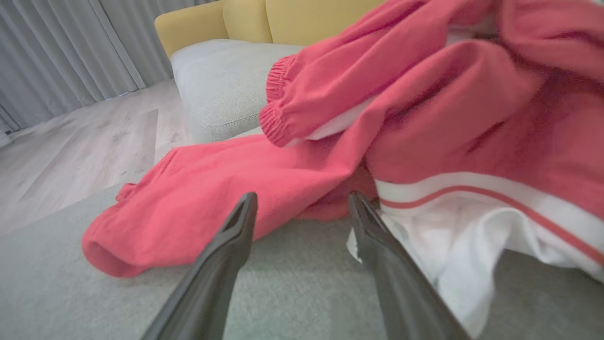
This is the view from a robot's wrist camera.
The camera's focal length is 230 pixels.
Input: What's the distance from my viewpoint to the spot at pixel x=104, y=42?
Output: In camera coordinates, the spot at pixel x=104, y=42 has a depth of 2.51 m.
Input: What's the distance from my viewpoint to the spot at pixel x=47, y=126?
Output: In camera coordinates, the spot at pixel x=47, y=126 has a depth of 2.30 m.
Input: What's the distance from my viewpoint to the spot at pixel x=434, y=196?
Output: In camera coordinates, the spot at pixel x=434, y=196 has a depth of 0.13 m.
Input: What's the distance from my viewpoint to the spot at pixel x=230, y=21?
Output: In camera coordinates, the spot at pixel x=230, y=21 has a depth of 2.02 m.
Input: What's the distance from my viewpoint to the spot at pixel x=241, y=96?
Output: In camera coordinates, the spot at pixel x=241, y=96 has a depth of 0.55 m.
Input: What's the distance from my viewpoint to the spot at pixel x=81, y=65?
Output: In camera coordinates, the spot at pixel x=81, y=65 has a depth of 2.52 m.
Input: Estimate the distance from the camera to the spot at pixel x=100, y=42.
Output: The spot at pixel x=100, y=42 sits 2.49 m from the camera.
